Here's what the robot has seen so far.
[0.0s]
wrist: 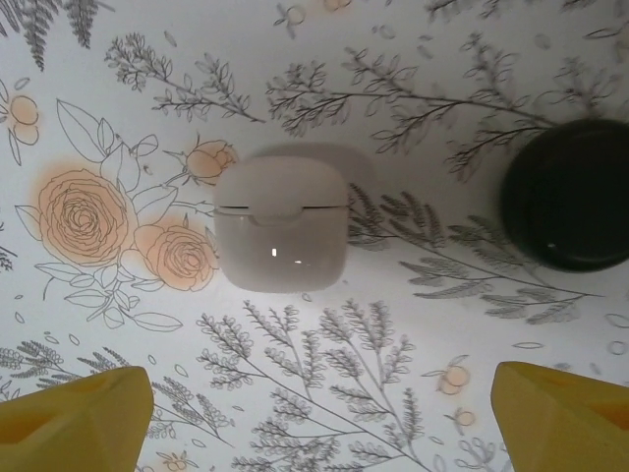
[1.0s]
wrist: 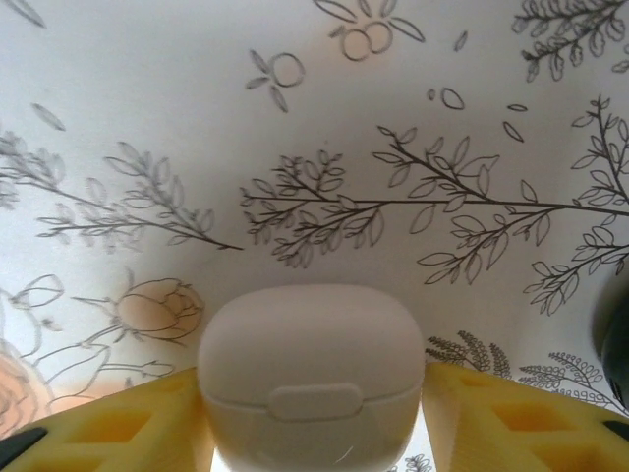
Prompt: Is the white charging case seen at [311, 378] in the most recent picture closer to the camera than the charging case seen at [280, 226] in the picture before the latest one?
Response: yep

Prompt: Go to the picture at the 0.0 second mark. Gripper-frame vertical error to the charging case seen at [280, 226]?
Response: up: 0.9 inches

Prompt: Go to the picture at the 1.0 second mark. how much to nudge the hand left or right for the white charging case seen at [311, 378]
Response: left: 0.1 inches

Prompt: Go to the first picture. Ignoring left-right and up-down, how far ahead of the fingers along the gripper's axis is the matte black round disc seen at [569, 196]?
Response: 1.6 inches

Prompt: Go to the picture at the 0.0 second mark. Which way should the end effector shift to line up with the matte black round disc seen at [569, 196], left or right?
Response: right

